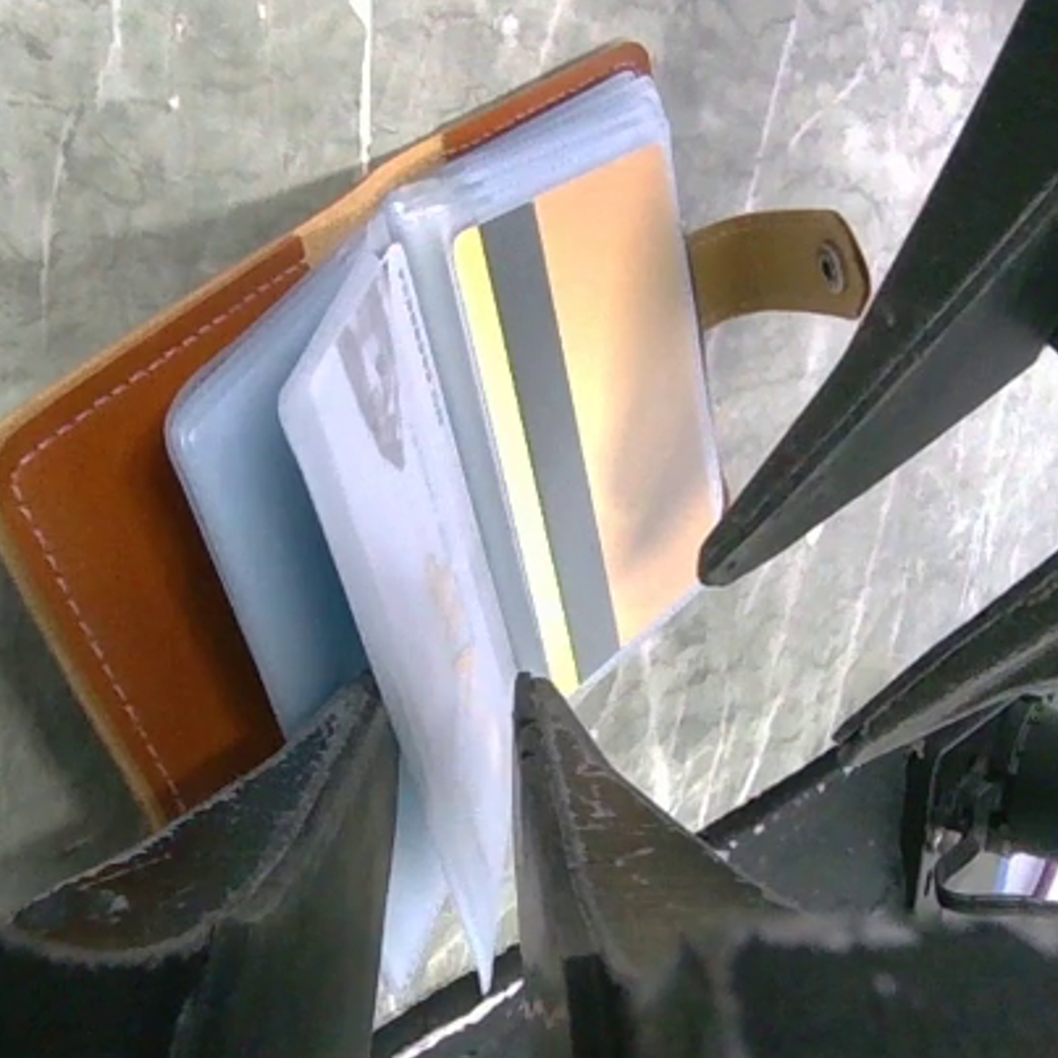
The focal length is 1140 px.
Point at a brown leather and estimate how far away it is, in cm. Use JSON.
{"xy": [778, 263], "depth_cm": 22.1}
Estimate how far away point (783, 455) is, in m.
0.173
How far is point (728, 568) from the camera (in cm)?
18.4
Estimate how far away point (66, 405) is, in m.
0.115
